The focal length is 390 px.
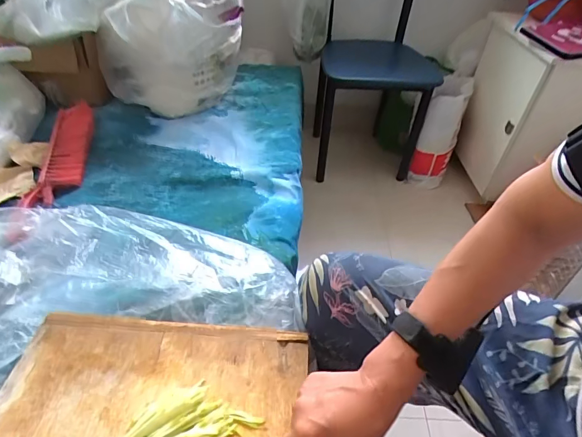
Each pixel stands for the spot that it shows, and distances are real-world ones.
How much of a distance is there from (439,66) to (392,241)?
2.490ft

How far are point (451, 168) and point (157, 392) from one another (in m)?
1.339

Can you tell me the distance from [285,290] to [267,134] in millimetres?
487

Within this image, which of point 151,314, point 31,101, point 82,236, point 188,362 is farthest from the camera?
point 31,101

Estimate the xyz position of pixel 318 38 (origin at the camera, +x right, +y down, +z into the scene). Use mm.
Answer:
(94, -609, 1328)

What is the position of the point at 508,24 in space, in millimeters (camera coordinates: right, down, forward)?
(757, -675, 1361)

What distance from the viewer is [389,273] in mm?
506

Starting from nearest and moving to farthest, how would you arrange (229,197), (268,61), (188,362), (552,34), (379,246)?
(188,362) < (229,197) < (552,34) < (379,246) < (268,61)

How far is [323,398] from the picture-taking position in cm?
36.7

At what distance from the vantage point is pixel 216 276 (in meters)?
0.606

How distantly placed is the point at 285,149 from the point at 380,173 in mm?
747

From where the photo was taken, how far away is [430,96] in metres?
1.323

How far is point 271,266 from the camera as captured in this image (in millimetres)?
630

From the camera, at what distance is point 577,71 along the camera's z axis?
3.444ft

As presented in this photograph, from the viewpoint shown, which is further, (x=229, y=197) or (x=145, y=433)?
(x=229, y=197)

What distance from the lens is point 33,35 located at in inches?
31.74

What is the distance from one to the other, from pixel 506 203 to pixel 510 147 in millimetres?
1057

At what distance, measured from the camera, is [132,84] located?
3.024 feet

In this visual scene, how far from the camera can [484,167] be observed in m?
1.444

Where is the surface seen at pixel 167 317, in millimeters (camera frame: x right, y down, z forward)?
(-181, 145, 573)

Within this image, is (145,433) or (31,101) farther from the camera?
(31,101)

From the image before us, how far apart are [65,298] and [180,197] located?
27.9 cm

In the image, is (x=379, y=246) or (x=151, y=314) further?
(x=379, y=246)
